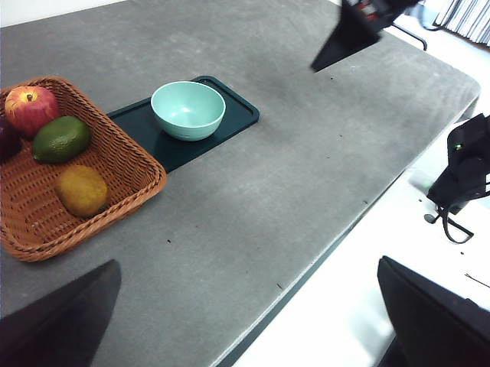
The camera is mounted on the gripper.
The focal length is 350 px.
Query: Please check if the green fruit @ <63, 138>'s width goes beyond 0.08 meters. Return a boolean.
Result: false
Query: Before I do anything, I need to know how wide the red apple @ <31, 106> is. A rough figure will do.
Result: 0.07 meters
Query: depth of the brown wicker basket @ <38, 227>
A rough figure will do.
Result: 0.44 meters
